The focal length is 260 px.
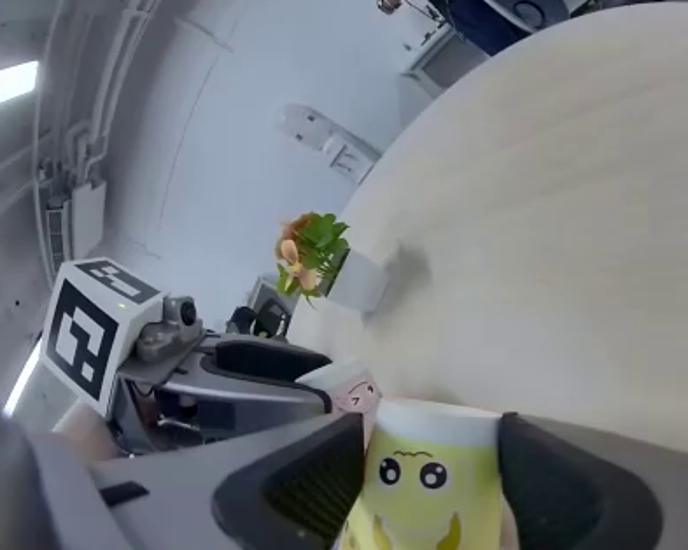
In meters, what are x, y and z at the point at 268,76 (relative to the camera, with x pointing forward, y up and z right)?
(2.085, 1.683, -0.745)

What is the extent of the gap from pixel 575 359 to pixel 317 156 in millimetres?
2652

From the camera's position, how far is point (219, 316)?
155.06 inches

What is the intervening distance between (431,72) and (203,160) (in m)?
2.259

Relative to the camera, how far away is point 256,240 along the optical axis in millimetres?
3107

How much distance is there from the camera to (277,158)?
2.525 metres

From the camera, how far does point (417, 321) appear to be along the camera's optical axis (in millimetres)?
252

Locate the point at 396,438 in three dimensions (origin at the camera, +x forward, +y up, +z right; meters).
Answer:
(0.082, -0.057, 0.015)

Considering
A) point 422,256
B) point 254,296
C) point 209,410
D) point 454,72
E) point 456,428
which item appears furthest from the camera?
point 254,296

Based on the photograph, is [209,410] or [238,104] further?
[238,104]

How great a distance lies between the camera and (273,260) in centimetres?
324.2

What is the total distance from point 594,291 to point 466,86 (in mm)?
507

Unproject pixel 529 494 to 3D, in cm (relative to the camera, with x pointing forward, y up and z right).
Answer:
(5.2, -6.8, 5.1)

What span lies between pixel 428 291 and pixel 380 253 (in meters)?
0.157

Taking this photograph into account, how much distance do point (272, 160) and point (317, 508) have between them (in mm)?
2820

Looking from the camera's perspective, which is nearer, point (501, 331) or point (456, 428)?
point (456, 428)

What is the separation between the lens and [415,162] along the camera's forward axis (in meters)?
0.450

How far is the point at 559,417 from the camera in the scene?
9.8cm

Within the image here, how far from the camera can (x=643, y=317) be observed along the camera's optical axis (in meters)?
0.076

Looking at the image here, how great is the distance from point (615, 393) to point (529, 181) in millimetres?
187

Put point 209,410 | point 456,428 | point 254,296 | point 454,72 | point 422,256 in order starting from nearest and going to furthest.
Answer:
point 456,428 < point 209,410 < point 422,256 < point 454,72 < point 254,296

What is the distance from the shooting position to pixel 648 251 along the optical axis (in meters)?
0.082

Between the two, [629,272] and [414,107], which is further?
[414,107]
